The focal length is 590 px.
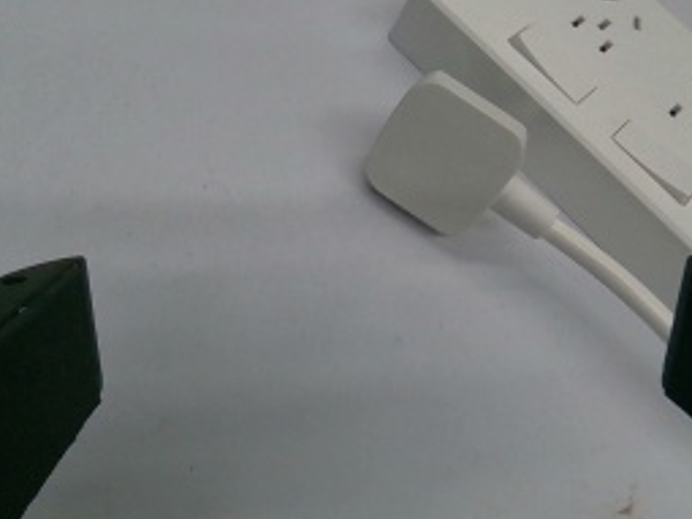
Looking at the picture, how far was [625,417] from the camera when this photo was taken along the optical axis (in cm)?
16.8

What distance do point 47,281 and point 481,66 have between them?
5.97 inches

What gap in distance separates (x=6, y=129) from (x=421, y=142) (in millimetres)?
109

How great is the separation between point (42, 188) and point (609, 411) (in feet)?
0.542

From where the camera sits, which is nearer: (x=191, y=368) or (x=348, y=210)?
(x=191, y=368)

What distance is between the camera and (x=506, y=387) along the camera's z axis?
161 millimetres

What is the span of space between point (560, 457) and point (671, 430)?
0.040 m

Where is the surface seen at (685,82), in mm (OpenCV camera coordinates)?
(117, -61, 204)

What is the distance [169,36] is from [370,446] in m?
0.134

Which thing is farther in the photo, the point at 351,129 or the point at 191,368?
the point at 351,129

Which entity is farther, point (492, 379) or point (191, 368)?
point (492, 379)

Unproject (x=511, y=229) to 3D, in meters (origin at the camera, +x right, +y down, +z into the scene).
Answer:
(0.052, -0.009, 0.186)

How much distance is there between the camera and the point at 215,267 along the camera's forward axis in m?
0.152

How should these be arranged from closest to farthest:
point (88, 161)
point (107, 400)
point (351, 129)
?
point (107, 400), point (88, 161), point (351, 129)

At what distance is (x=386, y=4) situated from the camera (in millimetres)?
214

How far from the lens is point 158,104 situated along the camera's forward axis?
168mm

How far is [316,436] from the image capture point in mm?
141

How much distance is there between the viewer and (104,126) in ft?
0.526

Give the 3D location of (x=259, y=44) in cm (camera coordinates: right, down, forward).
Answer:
(-2.8, -6.9, 18.9)

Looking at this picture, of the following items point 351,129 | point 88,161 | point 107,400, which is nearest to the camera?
point 107,400

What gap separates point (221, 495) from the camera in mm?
129

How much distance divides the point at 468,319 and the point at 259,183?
7.1cm

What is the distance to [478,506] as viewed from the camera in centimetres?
14.5
